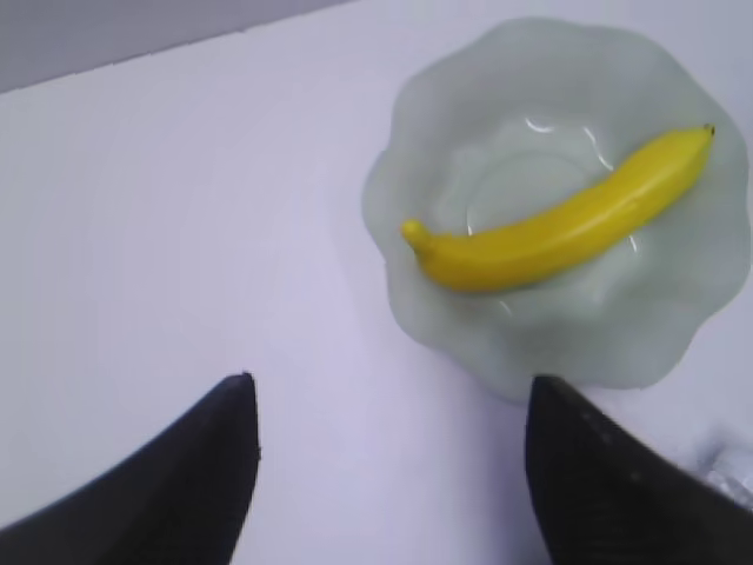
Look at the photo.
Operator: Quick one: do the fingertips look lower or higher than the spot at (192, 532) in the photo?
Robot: Higher
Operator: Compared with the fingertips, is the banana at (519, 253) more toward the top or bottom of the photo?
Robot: Top
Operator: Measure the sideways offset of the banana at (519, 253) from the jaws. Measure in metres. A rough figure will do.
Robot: Right by 0.08 metres
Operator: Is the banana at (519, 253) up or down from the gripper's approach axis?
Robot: Down
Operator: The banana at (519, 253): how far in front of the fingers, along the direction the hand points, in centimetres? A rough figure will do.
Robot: 22 centimetres
